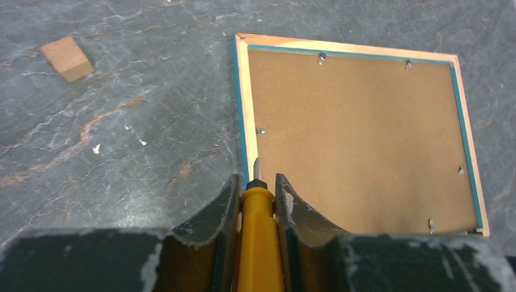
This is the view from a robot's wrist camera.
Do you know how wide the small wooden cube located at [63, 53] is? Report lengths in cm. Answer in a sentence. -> Edge to edge, the small wooden cube located at [63, 53] spans 2.9 cm.
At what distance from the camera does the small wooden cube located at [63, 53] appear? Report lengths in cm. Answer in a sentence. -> From the viewpoint of this photo, the small wooden cube located at [63, 53] is 26.0 cm away.
